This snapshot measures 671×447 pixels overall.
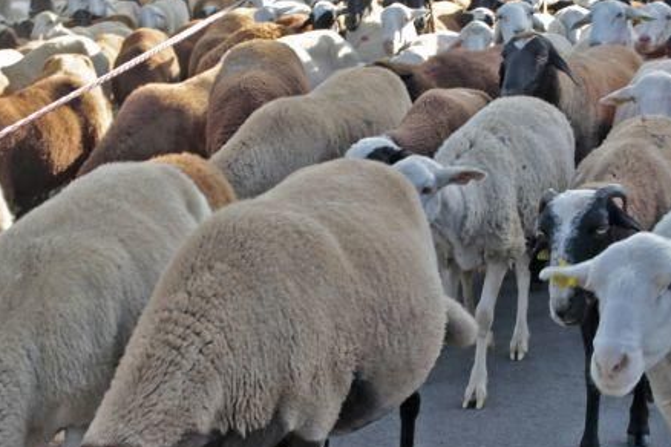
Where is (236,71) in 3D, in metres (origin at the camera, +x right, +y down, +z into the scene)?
(-0.68, -1.05, 10.66)

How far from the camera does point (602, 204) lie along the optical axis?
232 inches

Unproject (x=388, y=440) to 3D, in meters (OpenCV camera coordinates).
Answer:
(0.23, 0.96, 6.79)

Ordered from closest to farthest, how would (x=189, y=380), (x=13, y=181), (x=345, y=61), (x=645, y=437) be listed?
(x=189, y=380)
(x=645, y=437)
(x=13, y=181)
(x=345, y=61)

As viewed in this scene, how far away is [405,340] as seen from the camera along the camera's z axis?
500cm

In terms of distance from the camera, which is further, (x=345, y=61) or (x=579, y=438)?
(x=345, y=61)

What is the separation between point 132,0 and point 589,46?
14.4 meters

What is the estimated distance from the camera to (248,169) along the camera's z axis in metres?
8.06

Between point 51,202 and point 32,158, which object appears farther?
point 32,158

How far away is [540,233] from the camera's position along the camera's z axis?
19.7ft

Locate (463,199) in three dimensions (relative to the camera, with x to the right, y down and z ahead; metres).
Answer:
(0.60, -0.11, 7.26)

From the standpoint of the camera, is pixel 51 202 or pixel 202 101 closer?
pixel 51 202

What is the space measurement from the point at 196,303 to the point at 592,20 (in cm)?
914

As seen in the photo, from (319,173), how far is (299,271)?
1.13 m

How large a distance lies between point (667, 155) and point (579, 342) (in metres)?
1.27

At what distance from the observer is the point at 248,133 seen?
826cm

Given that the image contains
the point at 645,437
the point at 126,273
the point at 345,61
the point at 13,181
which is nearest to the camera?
the point at 126,273

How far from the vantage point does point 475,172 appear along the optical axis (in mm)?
6732

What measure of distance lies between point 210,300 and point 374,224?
38.7 inches

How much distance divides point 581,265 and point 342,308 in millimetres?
743

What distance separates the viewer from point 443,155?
7597mm

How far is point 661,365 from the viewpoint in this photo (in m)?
4.87

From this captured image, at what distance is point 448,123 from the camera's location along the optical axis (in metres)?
8.58
